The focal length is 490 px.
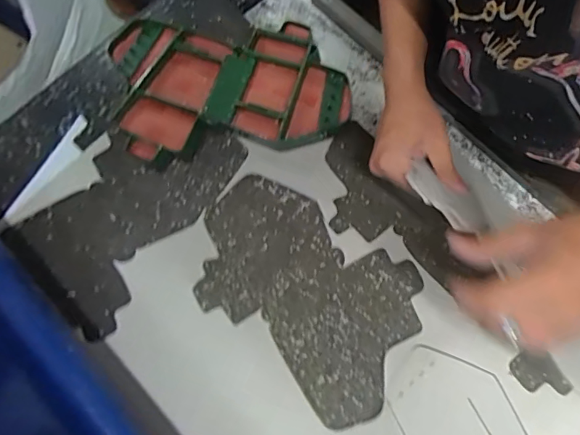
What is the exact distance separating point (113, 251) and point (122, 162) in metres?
0.114

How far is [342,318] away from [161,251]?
0.237 meters

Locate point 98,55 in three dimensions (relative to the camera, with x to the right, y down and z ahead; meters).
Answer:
(-0.253, -0.228, 0.736)

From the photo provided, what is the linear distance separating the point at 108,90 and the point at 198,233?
0.819 feet

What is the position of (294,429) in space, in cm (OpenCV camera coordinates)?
(1.2, 24.6, 60.1)

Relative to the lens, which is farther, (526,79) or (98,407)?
(98,407)

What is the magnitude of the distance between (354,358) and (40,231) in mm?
427

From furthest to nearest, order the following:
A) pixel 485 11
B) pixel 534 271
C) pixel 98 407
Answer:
pixel 98 407, pixel 485 11, pixel 534 271

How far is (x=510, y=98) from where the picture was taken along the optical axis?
1.245 feet

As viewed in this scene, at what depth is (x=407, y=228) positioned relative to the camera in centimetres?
58.6

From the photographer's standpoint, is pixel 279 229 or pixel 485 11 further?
pixel 279 229

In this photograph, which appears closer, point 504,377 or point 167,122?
point 504,377

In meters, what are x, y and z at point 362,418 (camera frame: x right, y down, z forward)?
(0.084, 0.222, 0.555)

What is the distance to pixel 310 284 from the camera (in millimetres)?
605

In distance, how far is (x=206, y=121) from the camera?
65.2 centimetres

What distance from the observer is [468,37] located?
0.390 m

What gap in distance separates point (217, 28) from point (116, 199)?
0.269 m

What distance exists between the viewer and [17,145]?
0.735 metres

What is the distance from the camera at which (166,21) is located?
0.713m

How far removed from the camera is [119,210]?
679mm

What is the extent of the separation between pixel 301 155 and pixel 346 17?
8.00 inches

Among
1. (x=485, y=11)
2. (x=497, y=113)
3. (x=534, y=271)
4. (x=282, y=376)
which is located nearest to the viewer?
(x=534, y=271)

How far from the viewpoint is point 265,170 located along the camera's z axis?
2.145ft
